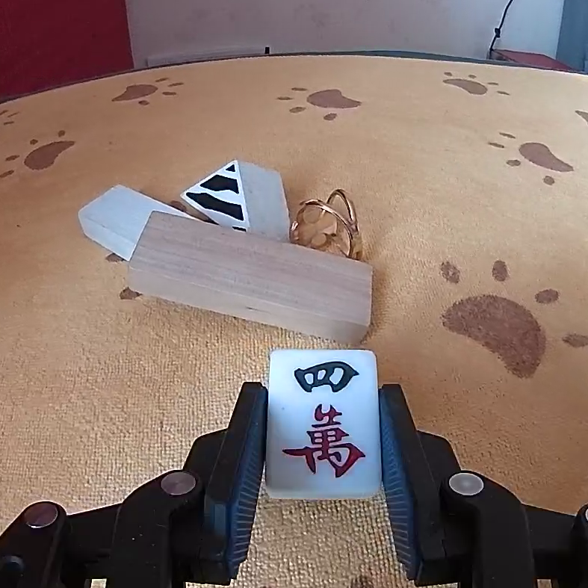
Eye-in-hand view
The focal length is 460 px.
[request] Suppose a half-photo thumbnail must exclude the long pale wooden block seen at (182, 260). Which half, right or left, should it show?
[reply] right
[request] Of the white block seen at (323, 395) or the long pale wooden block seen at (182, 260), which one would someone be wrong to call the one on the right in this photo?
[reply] the long pale wooden block
